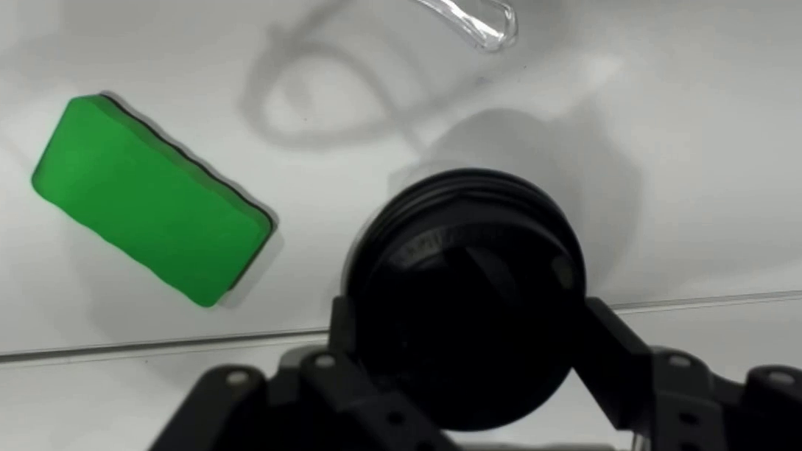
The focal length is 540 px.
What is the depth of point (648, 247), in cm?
26.2
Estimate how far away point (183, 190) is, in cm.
25.2
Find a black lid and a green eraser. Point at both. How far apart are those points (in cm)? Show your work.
Black lid: at (466, 273), depth ≈ 15.6 cm
Green eraser: at (122, 181), depth ≈ 25.3 cm
Difference in the image plane ≈ 14.9 cm
Depth difference = 25.3 - 15.6 = 9.7 cm
Distance = sqrt(difference in the image plane^2 + depth difference^2) = sqrt(14.9^2 + 9.7^2) = 17.8 cm
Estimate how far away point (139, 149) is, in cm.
24.7
